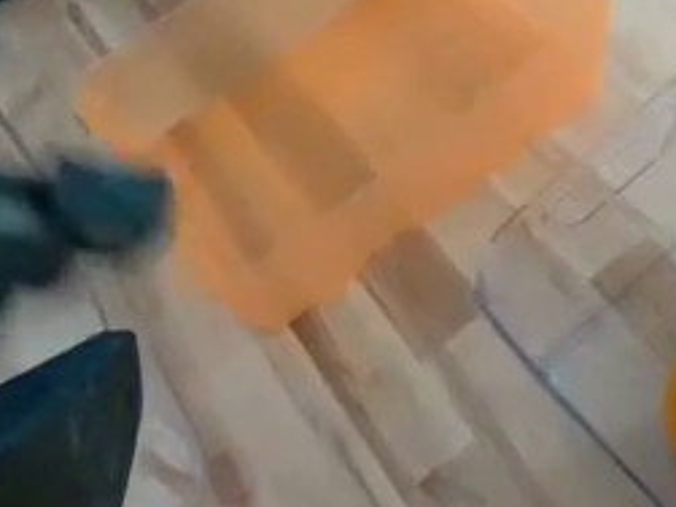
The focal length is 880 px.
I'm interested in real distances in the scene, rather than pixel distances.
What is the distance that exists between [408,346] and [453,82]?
0.17 meters

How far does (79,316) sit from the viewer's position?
51.2 centimetres

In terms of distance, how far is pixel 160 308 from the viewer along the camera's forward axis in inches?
19.53

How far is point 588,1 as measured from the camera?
44.0 cm

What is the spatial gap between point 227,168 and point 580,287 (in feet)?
0.73

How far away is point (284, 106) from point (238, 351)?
0.16m

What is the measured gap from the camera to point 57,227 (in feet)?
0.76

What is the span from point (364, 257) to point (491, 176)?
8.1 cm

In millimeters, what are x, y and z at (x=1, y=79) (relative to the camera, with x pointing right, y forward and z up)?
(-241, 636, 125)

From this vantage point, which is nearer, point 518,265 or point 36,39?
point 518,265

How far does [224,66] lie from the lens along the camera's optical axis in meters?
0.55

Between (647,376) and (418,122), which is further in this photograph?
(418,122)

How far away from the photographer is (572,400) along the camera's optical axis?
1.307 ft

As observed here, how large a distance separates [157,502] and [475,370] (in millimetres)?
169

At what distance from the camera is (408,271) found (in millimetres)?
458

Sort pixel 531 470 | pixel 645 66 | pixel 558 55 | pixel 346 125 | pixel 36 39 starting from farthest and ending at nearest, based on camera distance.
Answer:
pixel 36 39 > pixel 346 125 > pixel 645 66 > pixel 558 55 > pixel 531 470

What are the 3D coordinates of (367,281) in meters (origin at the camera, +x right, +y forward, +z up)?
(0.016, 0.462, -0.015)

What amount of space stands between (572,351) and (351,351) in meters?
0.11

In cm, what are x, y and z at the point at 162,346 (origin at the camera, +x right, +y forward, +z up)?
(-9.4, 48.3, -5.0)

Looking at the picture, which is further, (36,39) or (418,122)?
(36,39)

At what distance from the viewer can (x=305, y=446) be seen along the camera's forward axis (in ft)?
1.41

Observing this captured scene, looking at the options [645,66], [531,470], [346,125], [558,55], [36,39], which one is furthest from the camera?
[36,39]

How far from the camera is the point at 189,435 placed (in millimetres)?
452
